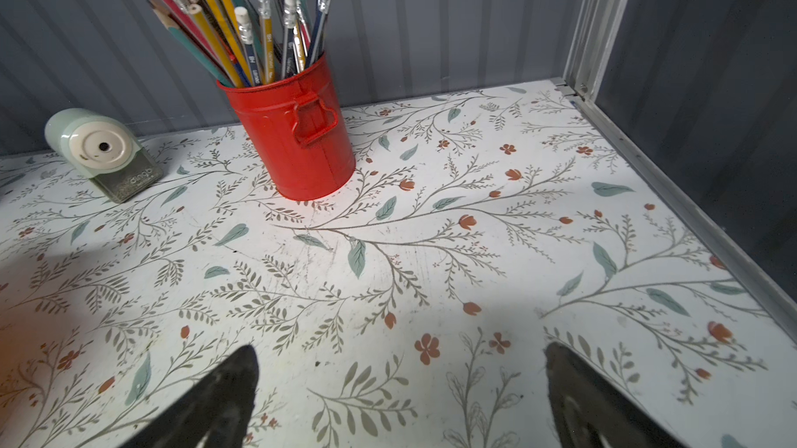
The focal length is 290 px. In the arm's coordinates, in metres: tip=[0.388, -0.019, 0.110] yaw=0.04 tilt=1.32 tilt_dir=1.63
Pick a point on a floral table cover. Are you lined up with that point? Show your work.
Floral table cover: pixel (493, 240)
Spot straight below the gripper: (419, 439)
Gap right in the picture ≈ 0.067 m
Gap up in the picture ≈ 0.119 m
Picture right, in the arm's axes = (cos(yaw), sin(yaw)) = (cos(0.04), sin(0.04)) = (0.999, 0.040)
Picture up, in the arm's axes = (-sin(yaw), cos(yaw)) = (-0.040, 0.999)
Move = gap right · picture right + gap up · picture up = 0.067 · (0.999, 0.040) + 0.119 · (-0.040, 0.999) = (0.062, 0.122) m
New position = tip + move = (0.388, -0.019) + (0.062, 0.122) = (0.450, 0.103) m
Length of the move = √(0.062² + 0.122²) = 0.137 m
Lined up (within 0.02 m)? 0.137 ≥ 0.02, so no
